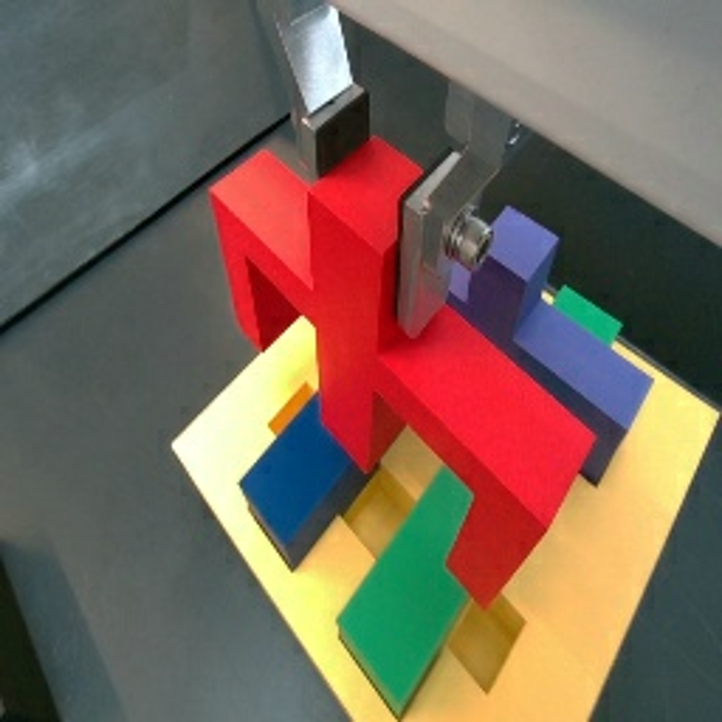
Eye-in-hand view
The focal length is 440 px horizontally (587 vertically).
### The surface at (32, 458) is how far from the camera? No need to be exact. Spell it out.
Thirty-three centimetres

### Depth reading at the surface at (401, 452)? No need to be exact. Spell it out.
Twenty-five centimetres

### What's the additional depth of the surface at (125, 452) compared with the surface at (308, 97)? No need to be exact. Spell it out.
Twenty centimetres

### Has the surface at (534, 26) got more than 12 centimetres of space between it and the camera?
No

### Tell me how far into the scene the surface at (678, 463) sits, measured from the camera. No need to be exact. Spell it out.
Twenty-four centimetres

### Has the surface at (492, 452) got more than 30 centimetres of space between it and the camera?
No

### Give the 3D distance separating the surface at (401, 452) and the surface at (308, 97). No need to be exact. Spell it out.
Sixteen centimetres

